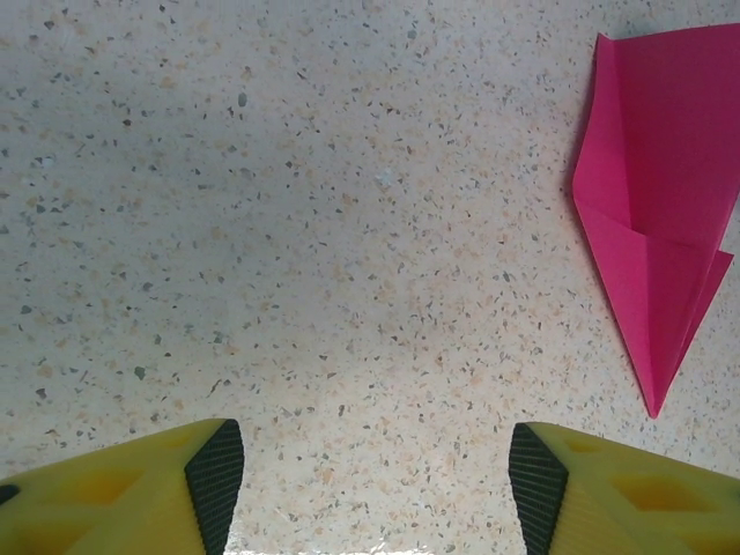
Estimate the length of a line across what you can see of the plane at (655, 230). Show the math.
Real size ≈ 20.3 cm
Opposite edges: (655, 34), (655, 417)
Apparent size = 417 − 34 = 383 px
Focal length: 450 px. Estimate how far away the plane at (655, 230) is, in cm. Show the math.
Distance from the camera = focal length × real size ÷ apparent size = 450 × 20.3 ÷ 383 = 23.9 cm
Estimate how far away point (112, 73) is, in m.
0.155
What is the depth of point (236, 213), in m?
0.167
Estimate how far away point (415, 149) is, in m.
0.198
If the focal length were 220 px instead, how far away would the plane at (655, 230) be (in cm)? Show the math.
Distance from the camera = focal length × real size ÷ apparent size = 220 × 20.3 ÷ 383 = 11.7 cm
